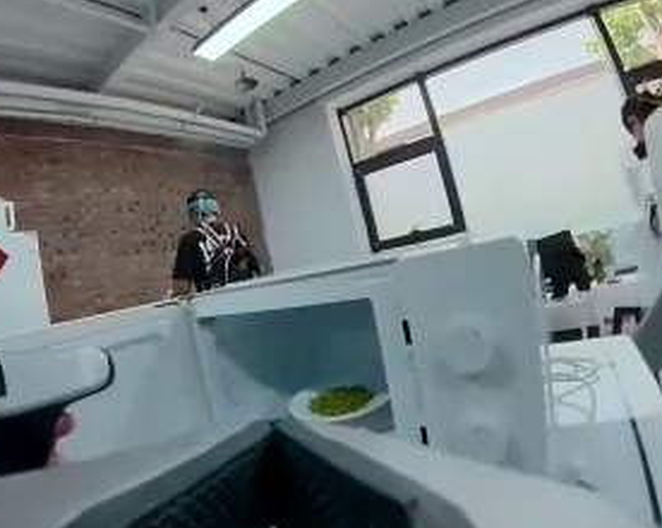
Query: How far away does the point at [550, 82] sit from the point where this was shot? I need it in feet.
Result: I'd estimate 8.3 feet.
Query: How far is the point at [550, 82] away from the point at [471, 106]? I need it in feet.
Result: It's about 2.2 feet.
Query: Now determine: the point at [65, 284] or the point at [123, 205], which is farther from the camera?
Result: That would be the point at [123, 205].
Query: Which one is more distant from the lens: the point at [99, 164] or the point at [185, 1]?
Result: Farther: the point at [99, 164]
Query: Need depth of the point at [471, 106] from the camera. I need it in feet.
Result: 9.4 feet.
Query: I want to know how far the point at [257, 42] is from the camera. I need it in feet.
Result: 8.2 feet, roughly.
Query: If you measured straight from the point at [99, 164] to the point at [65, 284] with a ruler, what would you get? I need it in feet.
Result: Somewhere around 3.3 feet.
